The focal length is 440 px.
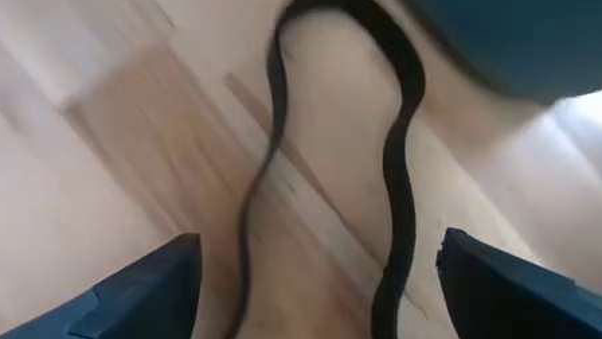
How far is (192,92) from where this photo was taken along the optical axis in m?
0.134

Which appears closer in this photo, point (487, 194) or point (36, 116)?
point (36, 116)

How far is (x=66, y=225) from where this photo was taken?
0.382 feet

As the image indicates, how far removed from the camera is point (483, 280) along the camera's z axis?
85mm

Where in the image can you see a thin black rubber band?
(389, 163)

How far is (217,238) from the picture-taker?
0.412 ft

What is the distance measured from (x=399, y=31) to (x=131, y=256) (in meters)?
0.114

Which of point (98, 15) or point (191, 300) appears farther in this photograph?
point (98, 15)

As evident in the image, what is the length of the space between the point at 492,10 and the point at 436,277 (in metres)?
0.083

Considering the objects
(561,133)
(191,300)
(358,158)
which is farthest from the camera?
(561,133)

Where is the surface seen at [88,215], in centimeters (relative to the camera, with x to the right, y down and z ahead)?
(-5.9, 1.3, 11.8)

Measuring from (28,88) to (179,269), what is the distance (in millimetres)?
79

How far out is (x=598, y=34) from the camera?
111mm

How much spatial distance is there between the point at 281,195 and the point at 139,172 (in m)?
0.042

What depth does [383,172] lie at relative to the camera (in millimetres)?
143

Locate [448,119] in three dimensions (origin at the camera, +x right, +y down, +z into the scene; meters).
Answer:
(0.051, -0.018, 0.154)

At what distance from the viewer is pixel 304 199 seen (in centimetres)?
13.5

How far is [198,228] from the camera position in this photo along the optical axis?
0.125 meters
